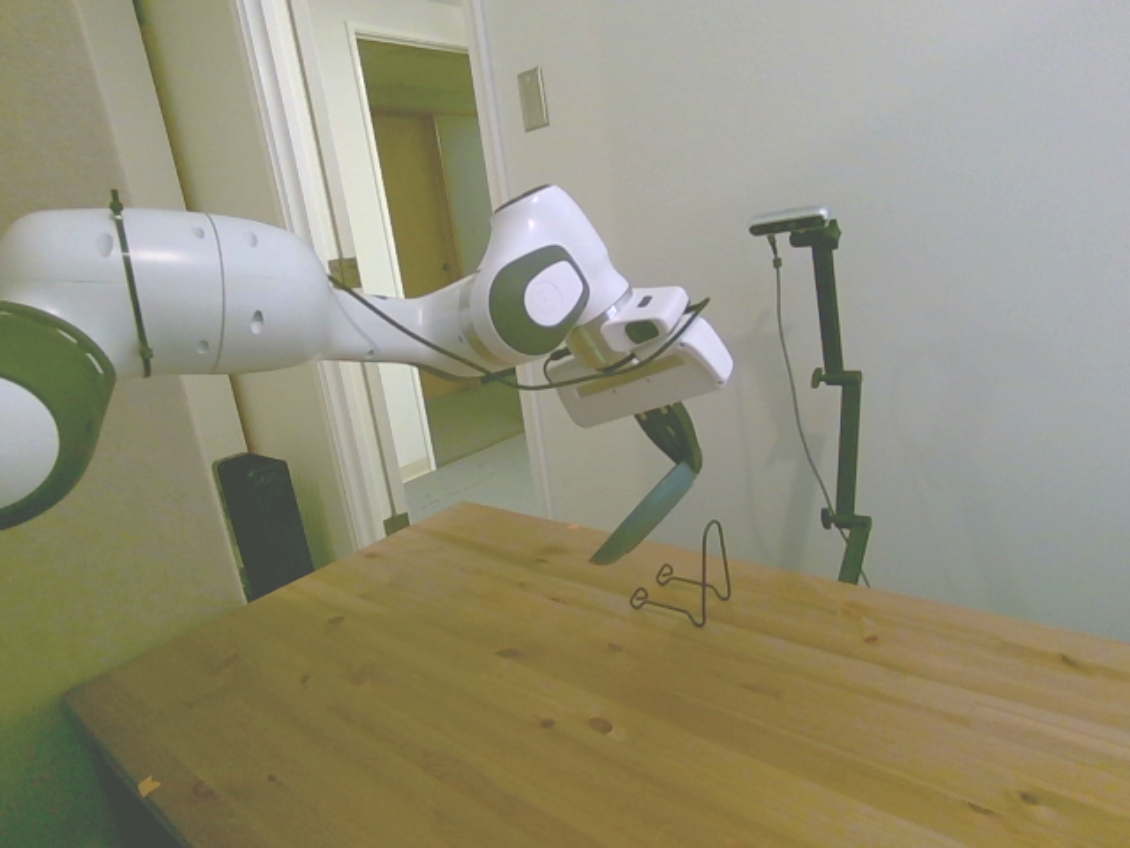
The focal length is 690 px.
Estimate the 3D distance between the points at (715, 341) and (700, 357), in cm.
2.8
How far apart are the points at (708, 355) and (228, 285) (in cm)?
41.6
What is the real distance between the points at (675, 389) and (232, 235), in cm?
42.6
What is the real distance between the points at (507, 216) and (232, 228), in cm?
25.2
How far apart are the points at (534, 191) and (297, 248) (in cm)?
23.9
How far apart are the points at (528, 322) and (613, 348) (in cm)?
11.8
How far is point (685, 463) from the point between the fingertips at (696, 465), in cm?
1.7
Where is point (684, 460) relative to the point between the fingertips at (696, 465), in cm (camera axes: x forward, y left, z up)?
-1.2, 1.6, 0.7
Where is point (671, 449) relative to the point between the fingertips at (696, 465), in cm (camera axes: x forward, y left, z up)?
-1.4, 3.0, 1.9
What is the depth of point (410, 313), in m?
0.663
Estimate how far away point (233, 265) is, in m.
0.443
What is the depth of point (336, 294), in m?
0.595
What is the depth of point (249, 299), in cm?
44.9
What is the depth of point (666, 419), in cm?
74.8
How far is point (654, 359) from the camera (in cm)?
69.9
